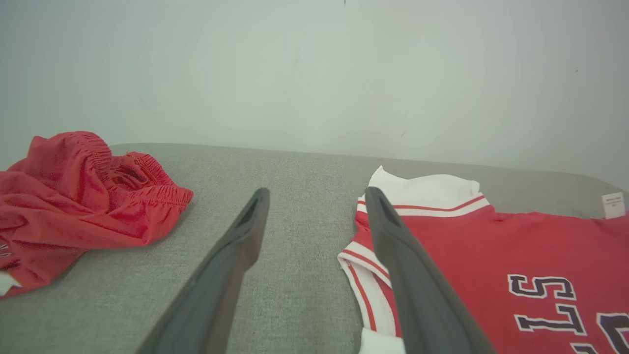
1. Which is further off, the elastic waistband at (157, 195) or the surface at (571, 232)?
Options: the elastic waistband at (157, 195) | the surface at (571, 232)
the surface at (571, 232)
2. Which is further off, the surface at (174, 85) or the surface at (195, 184)?
Options: the surface at (174, 85) | the surface at (195, 184)
the surface at (174, 85)
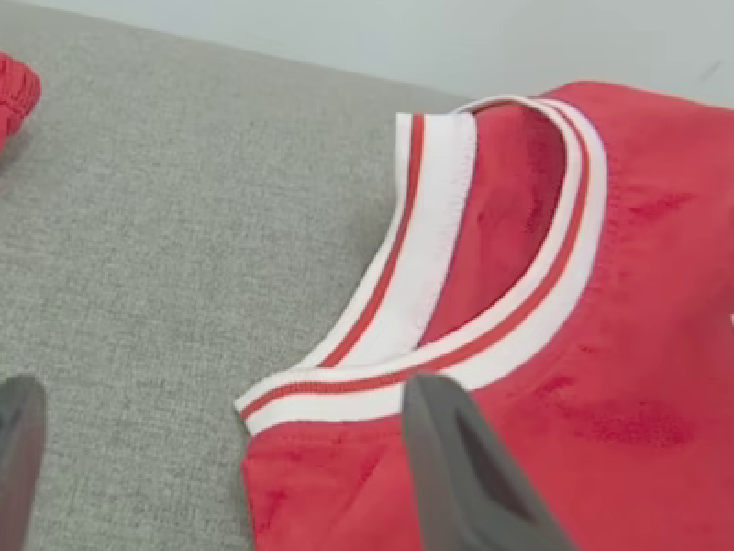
3. Which is further off, the surface at (314, 112) or the surface at (637, 294)?
Options: the surface at (637, 294) | the surface at (314, 112)
the surface at (314, 112)
4. Which is further off, the surface at (455, 450) or the garment at (687, 414)?
Options: the surface at (455, 450) | the garment at (687, 414)
the garment at (687, 414)
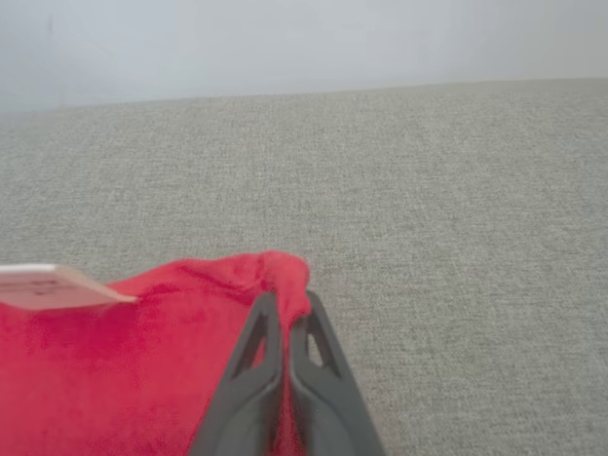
5. Which is further off, the surface at (145, 409) or the surface at (532, 98)?
Options: the surface at (532, 98) | the surface at (145, 409)
the surface at (532, 98)
6. Which is further off, the surface at (202, 298) or the surface at (407, 158)?
Options: the surface at (407, 158) | the surface at (202, 298)
the surface at (407, 158)
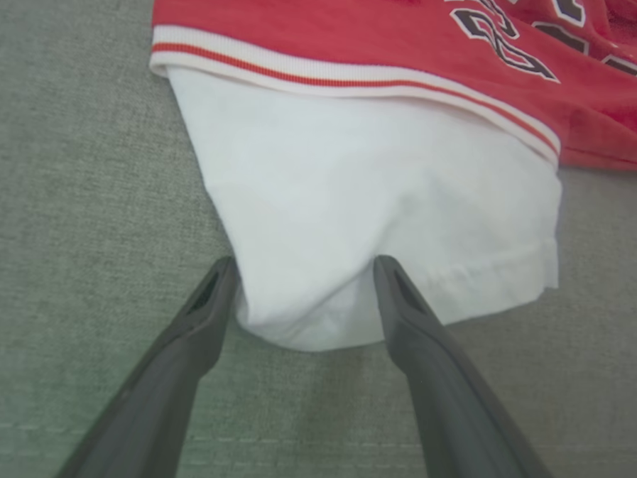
7. Which is further off, the white sleeve at (371, 192) or the surface at (432, 46)?
Options: the surface at (432, 46) | the white sleeve at (371, 192)
the surface at (432, 46)
8. Which is further off, the surface at (439, 74) or the surface at (131, 282)?
Options: the surface at (439, 74) | the surface at (131, 282)
the surface at (439, 74)
